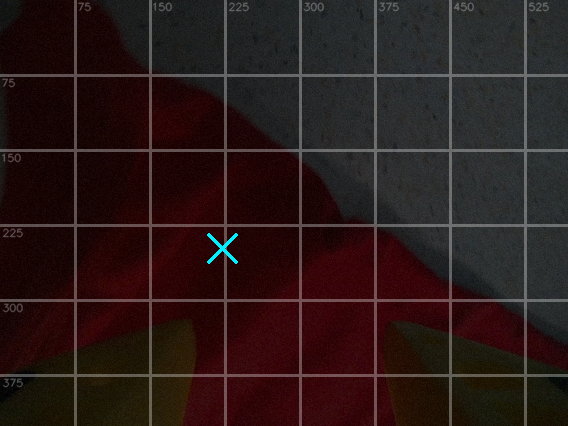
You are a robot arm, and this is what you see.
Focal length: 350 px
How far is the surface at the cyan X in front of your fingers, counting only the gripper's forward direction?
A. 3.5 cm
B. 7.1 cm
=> A.
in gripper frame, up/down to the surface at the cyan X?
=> 0.6 cm up
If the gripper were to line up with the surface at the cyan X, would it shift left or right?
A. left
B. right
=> A.
